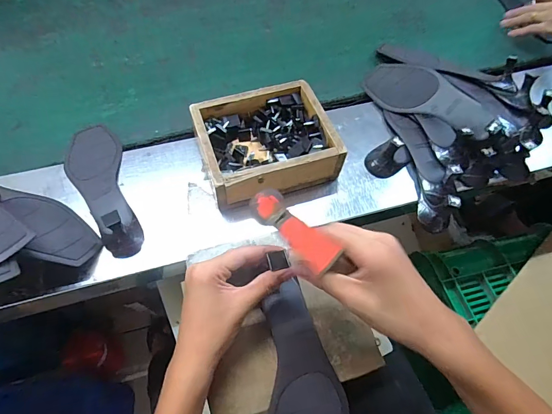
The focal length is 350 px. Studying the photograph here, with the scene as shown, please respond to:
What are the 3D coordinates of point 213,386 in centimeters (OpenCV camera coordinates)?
(-6.3, 18.1, 35.3)

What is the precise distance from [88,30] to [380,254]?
2.457ft

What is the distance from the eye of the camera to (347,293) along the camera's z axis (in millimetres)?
298

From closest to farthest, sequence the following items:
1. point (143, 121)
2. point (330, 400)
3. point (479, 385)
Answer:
point (479, 385) → point (330, 400) → point (143, 121)

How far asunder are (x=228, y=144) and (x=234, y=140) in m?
0.015

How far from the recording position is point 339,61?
0.701 meters

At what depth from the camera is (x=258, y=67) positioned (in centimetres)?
67.6

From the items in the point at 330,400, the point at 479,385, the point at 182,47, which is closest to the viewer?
the point at 479,385

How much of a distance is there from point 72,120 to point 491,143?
658 mm

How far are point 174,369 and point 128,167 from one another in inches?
12.15

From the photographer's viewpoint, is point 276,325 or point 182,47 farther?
point 182,47

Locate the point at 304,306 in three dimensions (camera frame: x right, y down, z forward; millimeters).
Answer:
(30, 108, 386)

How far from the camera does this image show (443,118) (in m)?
0.541

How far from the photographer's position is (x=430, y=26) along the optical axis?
2.414 ft

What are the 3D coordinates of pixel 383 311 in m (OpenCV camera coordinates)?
(0.086, 0.084, 0.287)

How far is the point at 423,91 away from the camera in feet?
1.841

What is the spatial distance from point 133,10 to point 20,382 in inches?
36.38

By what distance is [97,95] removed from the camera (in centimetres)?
62.5

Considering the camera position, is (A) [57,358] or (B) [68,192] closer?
(B) [68,192]

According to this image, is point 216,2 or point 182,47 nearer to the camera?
point 182,47

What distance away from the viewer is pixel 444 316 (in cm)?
29.1

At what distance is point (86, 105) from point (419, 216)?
1.915ft

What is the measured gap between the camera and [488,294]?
674 millimetres
